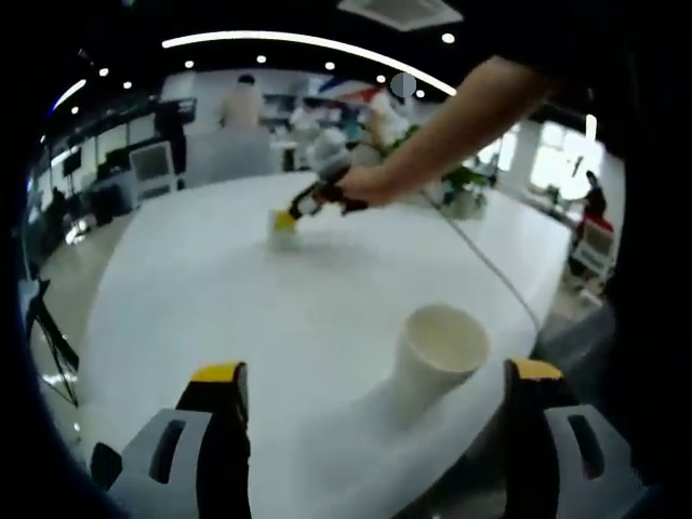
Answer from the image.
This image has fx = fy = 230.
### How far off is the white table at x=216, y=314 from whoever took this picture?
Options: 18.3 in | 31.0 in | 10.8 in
10.8 in

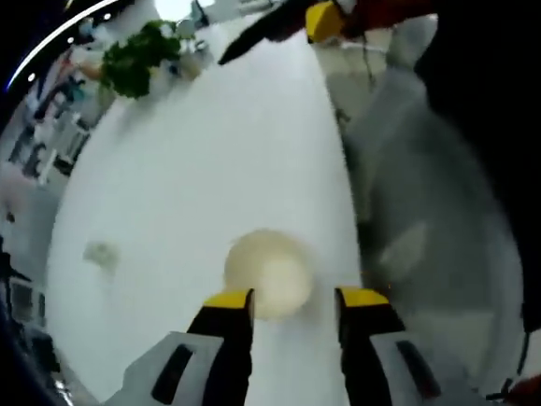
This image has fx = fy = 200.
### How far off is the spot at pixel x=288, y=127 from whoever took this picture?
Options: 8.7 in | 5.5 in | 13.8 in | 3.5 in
13.8 in

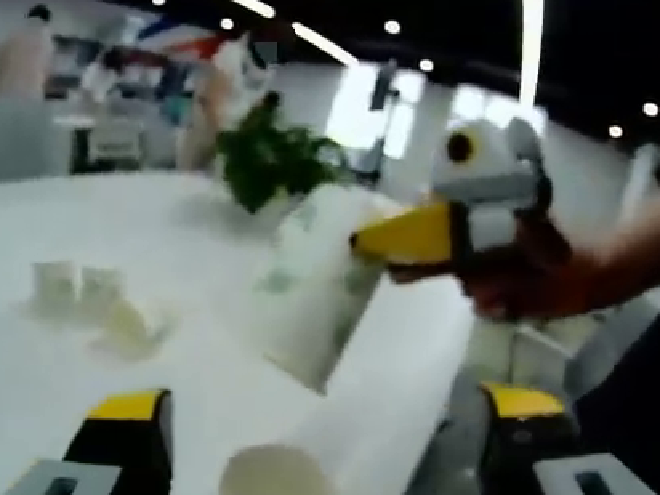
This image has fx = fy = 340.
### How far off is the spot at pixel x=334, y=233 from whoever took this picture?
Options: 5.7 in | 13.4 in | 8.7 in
5.7 in

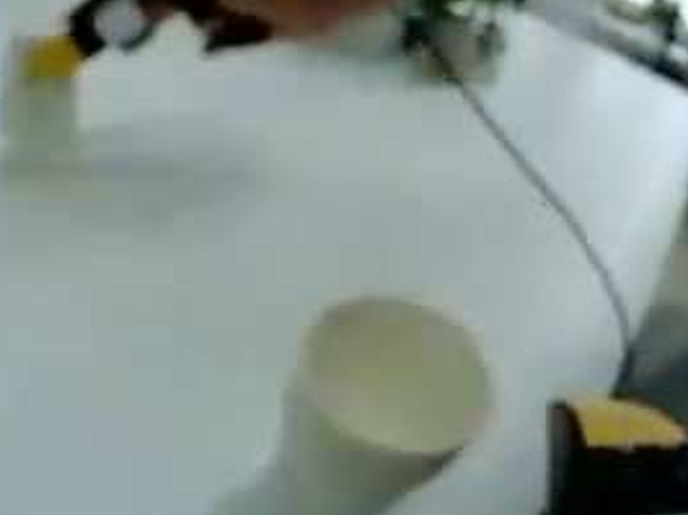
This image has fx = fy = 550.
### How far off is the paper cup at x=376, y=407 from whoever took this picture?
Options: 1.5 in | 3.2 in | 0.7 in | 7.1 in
7.1 in

